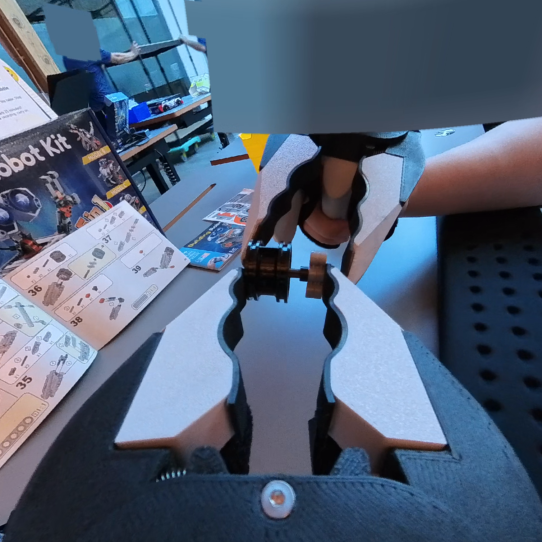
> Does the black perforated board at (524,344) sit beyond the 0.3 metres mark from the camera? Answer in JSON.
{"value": false}
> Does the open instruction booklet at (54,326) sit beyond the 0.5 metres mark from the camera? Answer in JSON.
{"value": false}
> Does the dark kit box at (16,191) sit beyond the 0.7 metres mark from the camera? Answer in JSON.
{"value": false}
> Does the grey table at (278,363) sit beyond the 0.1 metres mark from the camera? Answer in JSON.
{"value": true}
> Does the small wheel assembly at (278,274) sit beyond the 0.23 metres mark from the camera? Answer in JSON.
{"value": false}
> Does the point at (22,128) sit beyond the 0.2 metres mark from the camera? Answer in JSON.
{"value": true}
